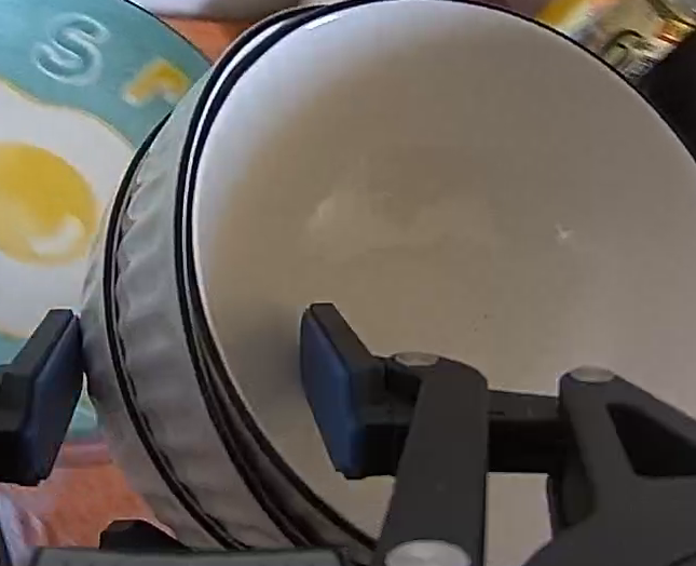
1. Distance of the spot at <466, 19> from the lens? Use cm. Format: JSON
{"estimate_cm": 16.8}
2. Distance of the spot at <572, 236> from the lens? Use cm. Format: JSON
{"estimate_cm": 18.1}
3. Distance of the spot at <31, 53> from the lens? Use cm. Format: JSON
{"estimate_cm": 30.8}
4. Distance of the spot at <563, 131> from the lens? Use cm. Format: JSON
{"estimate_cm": 17.8}
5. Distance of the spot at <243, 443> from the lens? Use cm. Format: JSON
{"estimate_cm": 10.6}
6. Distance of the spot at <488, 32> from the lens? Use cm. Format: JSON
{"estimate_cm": 17.1}
